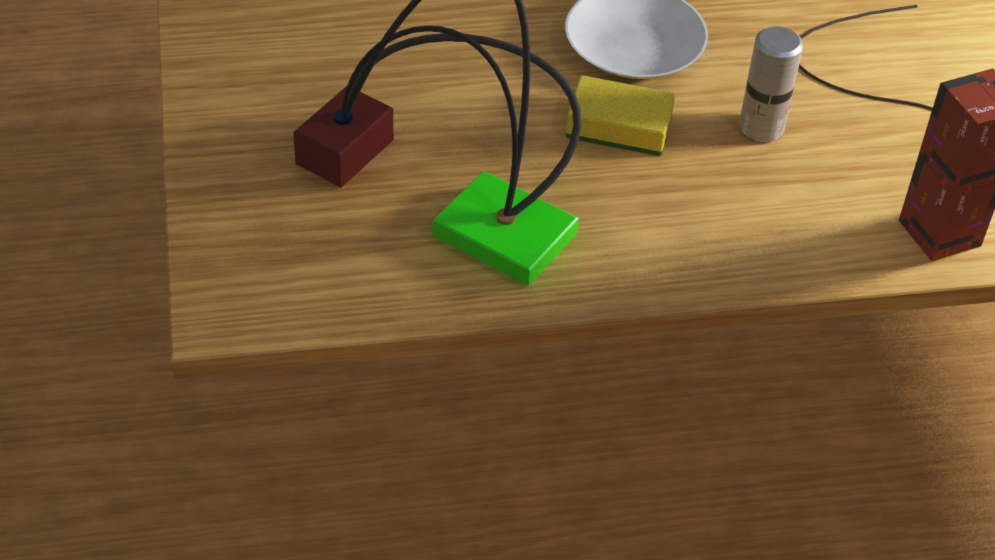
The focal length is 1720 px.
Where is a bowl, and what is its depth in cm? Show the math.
Location: (637, 35)
Edges: (568, 39), (707, 39)
Size in the image = 707 - 568 = 139 px
Physical size ≈ 16.7 cm
Depth = focal length × physical size / size in the image = 1720 × 16.7 / 139 = 206.6 cm
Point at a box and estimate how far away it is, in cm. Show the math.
Location: (954, 170)
Edges: (932, 261), (990, 69)
Size in the image = √((990 - 932)² + (261 - 69)²) = 201 px
Physical size ≈ 22.0 cm
Depth = focal length × physical size / size in the image = 1720 × 22.0 / 201 = 188.3 cm
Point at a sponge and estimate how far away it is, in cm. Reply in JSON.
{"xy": [622, 115], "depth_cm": 195.6}
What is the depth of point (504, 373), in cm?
260.6
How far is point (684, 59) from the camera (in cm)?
206.5
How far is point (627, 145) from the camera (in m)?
1.967
